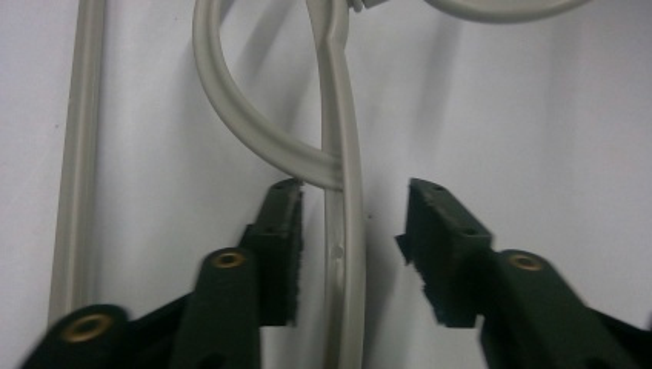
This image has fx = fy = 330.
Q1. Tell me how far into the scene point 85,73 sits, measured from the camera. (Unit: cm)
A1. 14

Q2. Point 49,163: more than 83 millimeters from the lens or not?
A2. yes

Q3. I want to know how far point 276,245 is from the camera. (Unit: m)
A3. 0.07

